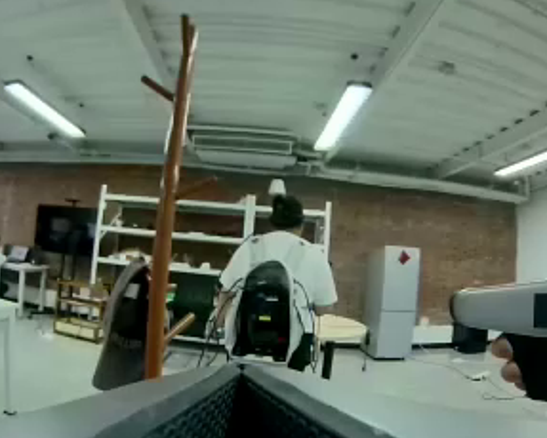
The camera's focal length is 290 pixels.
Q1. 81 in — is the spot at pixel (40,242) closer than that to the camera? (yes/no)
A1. no

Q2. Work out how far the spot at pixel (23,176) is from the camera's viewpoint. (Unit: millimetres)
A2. Depth: 3692 mm.

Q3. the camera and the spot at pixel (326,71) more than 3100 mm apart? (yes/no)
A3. no

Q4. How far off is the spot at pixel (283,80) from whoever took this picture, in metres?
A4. Its depth is about 2.571 m.

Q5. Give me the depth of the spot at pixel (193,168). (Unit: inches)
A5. That's 161.2 in.

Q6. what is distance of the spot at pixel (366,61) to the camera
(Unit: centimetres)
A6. The spot at pixel (366,61) sits about 222.8 cm away.

